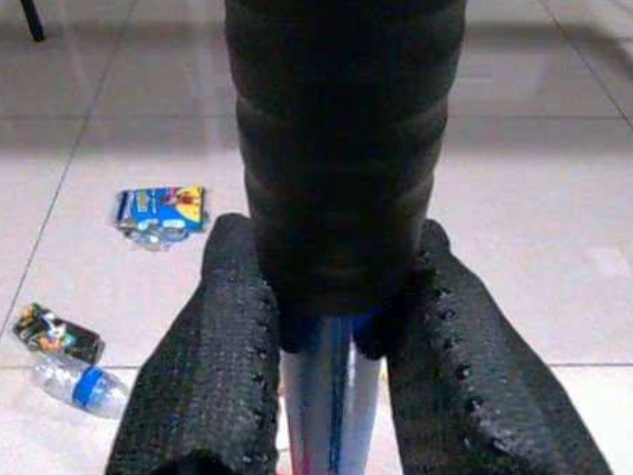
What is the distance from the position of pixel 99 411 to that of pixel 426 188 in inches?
29.09

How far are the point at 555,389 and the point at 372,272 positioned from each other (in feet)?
0.080

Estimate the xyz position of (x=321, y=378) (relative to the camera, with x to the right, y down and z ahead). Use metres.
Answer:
(0.001, 0.022, 0.089)

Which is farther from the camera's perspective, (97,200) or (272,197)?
(97,200)

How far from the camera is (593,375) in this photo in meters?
0.794

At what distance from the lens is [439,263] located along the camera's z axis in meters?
0.083

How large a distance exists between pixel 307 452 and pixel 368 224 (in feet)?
0.220

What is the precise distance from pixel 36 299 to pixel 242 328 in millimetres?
868

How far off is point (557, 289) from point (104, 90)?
37.15 inches

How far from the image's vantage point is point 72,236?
90.7 centimetres

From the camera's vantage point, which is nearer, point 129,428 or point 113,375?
point 129,428

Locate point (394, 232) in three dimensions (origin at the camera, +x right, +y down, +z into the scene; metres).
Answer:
(0.009, -0.001, 0.068)

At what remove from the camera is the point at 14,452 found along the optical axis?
2.271 feet

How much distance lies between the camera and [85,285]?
2.784ft

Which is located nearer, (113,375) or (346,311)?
(346,311)

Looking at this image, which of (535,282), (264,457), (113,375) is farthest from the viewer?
(535,282)

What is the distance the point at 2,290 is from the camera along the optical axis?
838 mm

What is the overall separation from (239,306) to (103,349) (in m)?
0.778

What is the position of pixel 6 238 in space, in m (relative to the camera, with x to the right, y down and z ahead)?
(-0.506, 0.001, 0.902)

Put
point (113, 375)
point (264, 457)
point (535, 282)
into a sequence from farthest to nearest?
point (535, 282) > point (113, 375) > point (264, 457)

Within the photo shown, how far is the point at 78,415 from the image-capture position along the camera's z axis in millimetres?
722

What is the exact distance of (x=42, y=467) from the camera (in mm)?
683

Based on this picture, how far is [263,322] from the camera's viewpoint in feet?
0.232
